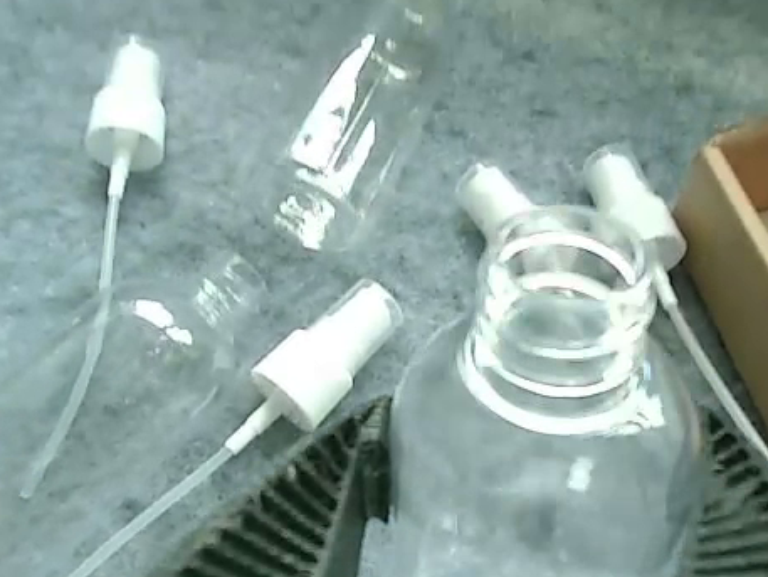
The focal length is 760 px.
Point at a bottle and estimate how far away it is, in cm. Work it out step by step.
Pixel: (547, 436)
Endpoints: (390, 441), (701, 441)
Size in pixels = 701 - 390 = 311 px
Real size ≈ 4.6 cm
Distance from the camera = focal length × real size / size in pixels = 760 × 4.6 / 311 = 11.2 cm
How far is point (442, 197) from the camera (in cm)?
24.9
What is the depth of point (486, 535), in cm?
11.0
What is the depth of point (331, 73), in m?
0.273
